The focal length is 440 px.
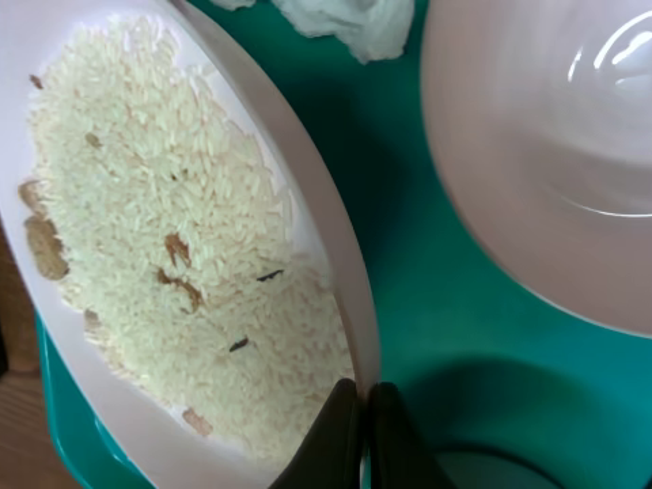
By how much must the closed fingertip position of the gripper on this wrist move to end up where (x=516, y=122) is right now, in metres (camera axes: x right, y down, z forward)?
(0.049, -0.070, 0.032)

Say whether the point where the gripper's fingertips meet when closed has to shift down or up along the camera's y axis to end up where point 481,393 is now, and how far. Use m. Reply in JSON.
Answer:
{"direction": "down", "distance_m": 0.025}

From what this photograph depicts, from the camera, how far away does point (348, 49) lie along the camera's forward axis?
14.3 centimetres

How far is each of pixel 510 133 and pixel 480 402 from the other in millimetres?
107

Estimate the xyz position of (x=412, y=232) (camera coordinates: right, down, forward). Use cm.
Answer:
(3.1, -0.4, 15.8)

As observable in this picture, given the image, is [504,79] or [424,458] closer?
[424,458]

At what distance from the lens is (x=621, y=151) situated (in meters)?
0.122

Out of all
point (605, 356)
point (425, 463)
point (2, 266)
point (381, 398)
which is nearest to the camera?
point (425, 463)

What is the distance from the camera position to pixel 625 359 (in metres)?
0.146

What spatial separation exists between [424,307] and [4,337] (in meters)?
0.245

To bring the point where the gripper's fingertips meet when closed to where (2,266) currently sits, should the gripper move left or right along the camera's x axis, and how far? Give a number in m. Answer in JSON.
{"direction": "left", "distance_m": 0.178}

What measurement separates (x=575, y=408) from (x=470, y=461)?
49 millimetres

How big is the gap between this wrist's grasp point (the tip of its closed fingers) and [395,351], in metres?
0.084

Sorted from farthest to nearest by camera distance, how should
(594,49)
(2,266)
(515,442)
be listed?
(2,266) → (515,442) → (594,49)

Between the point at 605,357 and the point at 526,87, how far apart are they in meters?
0.099

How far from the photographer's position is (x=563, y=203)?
5.03 inches

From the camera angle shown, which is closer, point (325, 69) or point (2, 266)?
point (325, 69)

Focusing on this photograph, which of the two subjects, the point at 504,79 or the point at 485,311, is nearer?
the point at 504,79

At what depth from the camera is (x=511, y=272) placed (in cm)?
10.0

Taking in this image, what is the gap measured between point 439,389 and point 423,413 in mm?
15

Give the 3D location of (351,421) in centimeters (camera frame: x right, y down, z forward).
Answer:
(0.4, 3.0, 7.4)

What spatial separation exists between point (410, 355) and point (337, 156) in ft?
0.272

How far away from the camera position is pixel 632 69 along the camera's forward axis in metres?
0.114

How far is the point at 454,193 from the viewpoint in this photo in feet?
0.324

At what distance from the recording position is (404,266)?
0.163 meters

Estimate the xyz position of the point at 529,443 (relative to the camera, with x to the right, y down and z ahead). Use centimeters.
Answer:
(8.2, 8.1, 17.0)

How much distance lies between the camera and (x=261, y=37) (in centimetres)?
15.2
